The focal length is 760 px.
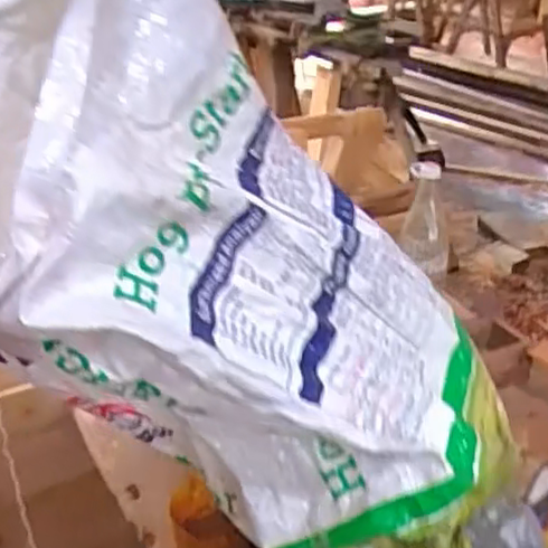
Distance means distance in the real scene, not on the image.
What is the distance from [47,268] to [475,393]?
1.428ft

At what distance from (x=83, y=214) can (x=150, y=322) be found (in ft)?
0.255

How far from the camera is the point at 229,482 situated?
666mm

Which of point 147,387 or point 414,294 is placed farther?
point 414,294

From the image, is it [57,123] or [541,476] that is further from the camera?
[541,476]

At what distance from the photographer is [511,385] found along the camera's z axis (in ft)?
3.697

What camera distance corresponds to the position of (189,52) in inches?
21.26

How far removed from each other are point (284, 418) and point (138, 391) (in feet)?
0.344

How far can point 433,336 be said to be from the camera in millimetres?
686

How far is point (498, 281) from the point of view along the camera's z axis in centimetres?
284.8

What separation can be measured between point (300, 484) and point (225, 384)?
0.618 ft

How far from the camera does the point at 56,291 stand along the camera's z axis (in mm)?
462

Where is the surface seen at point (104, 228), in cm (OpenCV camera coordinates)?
(-10.0, -2.6, 46.7)

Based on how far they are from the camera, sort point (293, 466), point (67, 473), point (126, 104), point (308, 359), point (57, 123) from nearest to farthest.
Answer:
point (57, 123), point (126, 104), point (308, 359), point (293, 466), point (67, 473)

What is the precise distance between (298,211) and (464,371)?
0.236 meters

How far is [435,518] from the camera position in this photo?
616 millimetres

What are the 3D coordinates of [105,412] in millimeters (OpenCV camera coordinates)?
(-146, 122, 667)

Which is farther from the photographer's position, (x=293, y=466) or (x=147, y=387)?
(x=293, y=466)

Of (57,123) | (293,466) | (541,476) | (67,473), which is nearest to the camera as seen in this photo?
(57,123)

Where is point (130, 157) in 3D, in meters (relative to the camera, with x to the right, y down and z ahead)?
(-0.087, -0.070, 0.482)

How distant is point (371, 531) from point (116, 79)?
1.324 feet

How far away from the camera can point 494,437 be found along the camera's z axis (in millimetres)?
709

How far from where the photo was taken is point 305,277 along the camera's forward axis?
0.592 m
